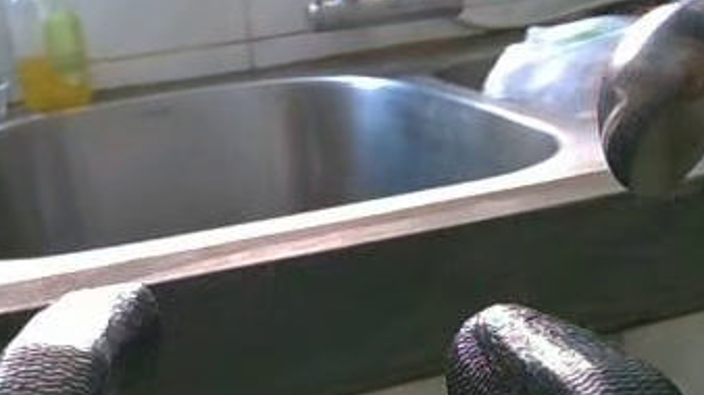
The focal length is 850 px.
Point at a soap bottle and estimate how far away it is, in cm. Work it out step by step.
Pixel: (55, 77)
Edges: (9, 21), (72, 10)
Span in the image = sqrt((72 - 9)**2 + (21 - 10)**2) = 64 px
Actual span ~ 6.4 cm
Distance = focal length * actual span / span in the image = 850 * 6.4 / 64 = 85.0 cm
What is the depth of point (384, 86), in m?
0.820
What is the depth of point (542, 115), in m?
0.642
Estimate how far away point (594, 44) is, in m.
0.629
